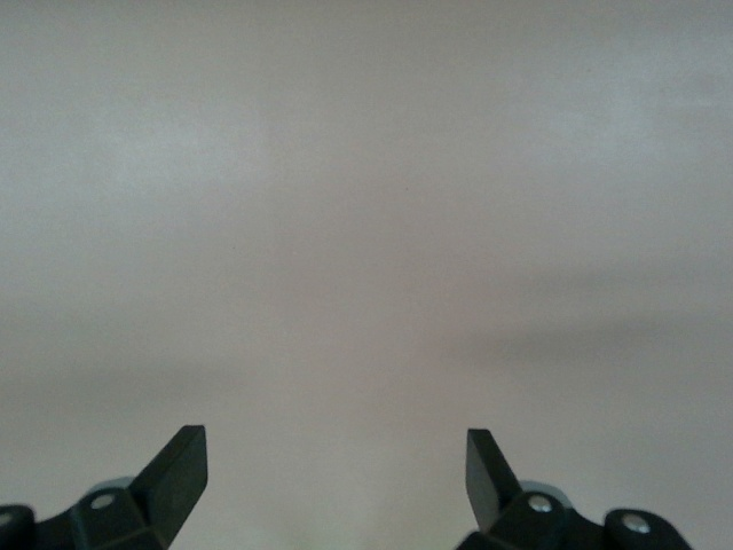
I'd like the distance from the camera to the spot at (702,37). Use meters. 0.491 meters
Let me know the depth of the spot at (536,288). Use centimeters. 55.0 centimeters
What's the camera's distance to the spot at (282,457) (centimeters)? 60.4 centimeters
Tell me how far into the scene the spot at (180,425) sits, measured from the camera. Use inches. 23.6 inches
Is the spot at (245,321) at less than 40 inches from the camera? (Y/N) Y
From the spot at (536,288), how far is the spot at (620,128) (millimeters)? 208 millimeters
